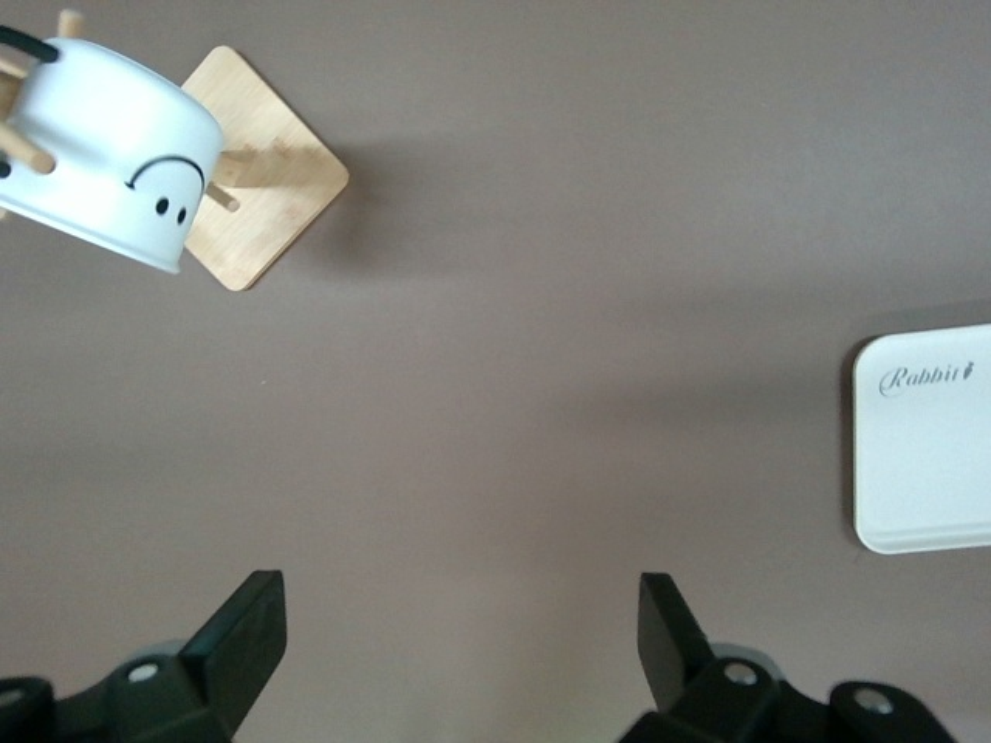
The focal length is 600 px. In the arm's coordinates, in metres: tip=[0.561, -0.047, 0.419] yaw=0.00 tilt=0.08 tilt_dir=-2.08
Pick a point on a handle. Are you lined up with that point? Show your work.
Handle: at (33, 50)
Spot straight below the gripper: (506, 374)
Error right in the image ≈ -0.199 m
Error up in the image ≈ 0.193 m
Image right, in the arm's axes = (cos(yaw), sin(yaw)) = (cos(0.00), sin(0.00)) = (1.000, 0.000)
Image up, in the arm's axes = (-sin(yaw), cos(yaw)) = (0.000, 1.000)
Move = error right × image right + error up × image up = -0.199 × (1.000, 0.000) + 0.193 × (0.000, 1.000) = (-0.199, 0.193) m
Goal = tip + move = (0.561, -0.047) + (-0.199, 0.193) = (0.362, 0.146) m
Distance to move = √((-0.199)² + 0.193²) = 0.277 m
Lined up (within 0.02 m)? 0.277 ≥ 0.02, so no
